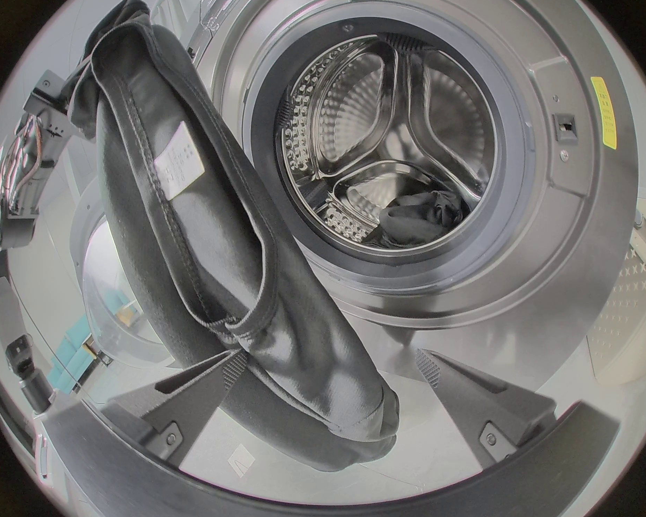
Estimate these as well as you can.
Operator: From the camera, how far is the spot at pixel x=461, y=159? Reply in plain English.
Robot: Approximately 0.306 meters.
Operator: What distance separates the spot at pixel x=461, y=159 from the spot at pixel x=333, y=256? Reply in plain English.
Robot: They're about 0.356 meters apart.
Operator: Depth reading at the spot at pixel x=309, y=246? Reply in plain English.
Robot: About 0.292 meters from the camera.
